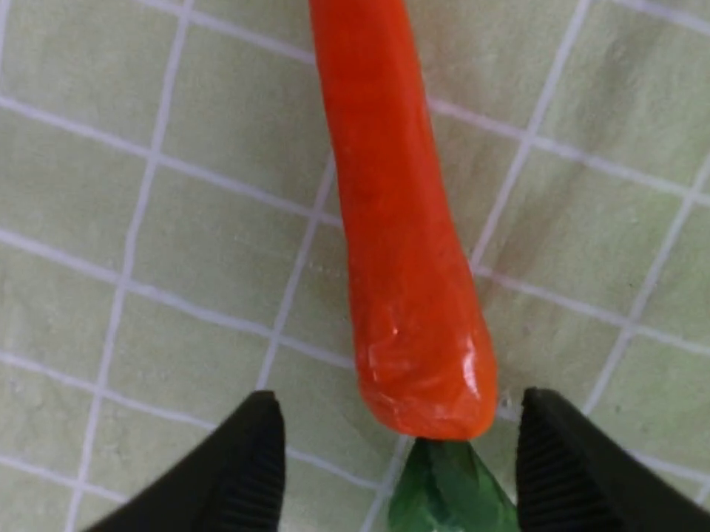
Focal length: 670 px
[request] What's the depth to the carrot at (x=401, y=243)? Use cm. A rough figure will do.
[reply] Around 16 cm.
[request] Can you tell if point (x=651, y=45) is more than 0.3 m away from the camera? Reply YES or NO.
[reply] NO.
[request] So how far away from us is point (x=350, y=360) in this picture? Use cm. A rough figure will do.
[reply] Around 20 cm.
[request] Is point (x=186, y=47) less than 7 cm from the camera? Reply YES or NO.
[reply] NO.
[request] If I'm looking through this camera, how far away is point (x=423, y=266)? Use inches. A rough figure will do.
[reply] Around 6 in.
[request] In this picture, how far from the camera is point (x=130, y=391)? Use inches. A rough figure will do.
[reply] Around 8 in.
